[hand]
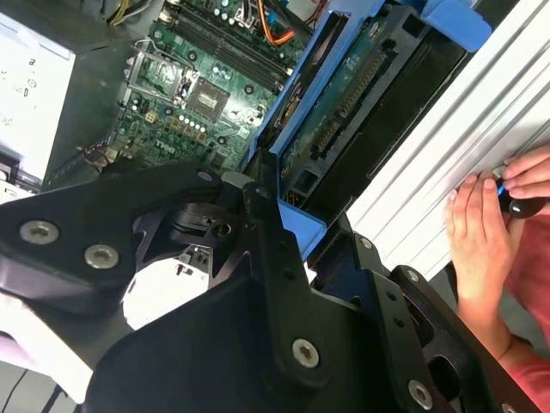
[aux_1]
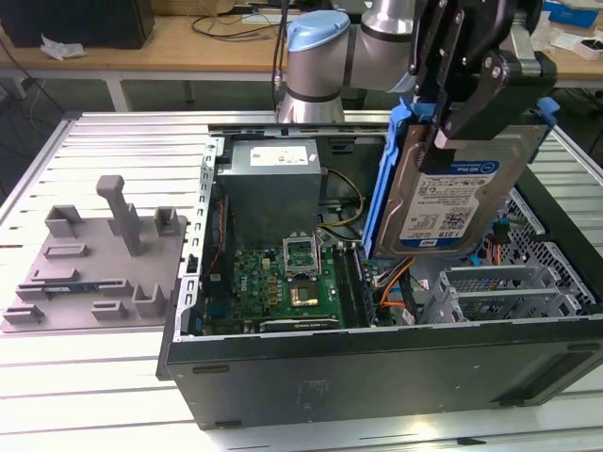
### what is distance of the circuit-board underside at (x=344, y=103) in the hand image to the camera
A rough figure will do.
12 cm.

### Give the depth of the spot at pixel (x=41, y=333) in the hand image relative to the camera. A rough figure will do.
Roughly 6 cm.

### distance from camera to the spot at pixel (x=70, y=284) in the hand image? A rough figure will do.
The spot at pixel (x=70, y=284) in the hand image sits about 6 cm away.

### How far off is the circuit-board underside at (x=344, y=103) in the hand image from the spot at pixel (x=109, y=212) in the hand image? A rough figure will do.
I get 8 cm.

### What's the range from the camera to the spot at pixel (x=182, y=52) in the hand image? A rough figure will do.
The spot at pixel (x=182, y=52) in the hand image sits about 39 cm away.

